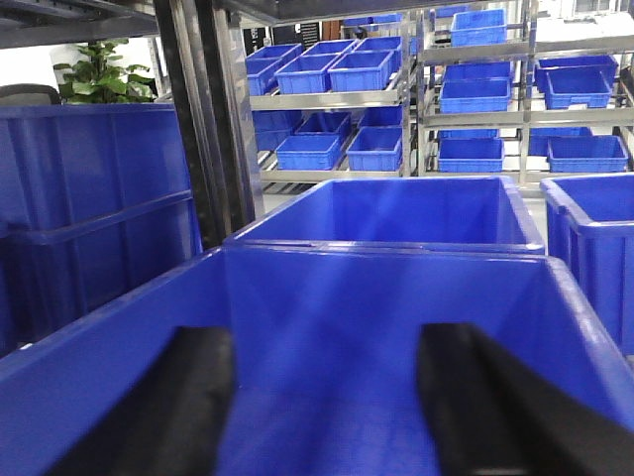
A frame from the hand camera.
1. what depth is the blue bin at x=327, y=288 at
50.6 cm
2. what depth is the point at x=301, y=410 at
50.0 cm
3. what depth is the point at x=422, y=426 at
50.1 cm
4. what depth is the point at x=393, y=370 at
50.0 cm
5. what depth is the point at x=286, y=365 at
53.3 cm
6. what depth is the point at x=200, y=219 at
81.8 cm
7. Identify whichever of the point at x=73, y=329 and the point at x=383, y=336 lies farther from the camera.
the point at x=383, y=336
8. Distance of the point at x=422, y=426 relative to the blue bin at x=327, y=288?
17.0 cm
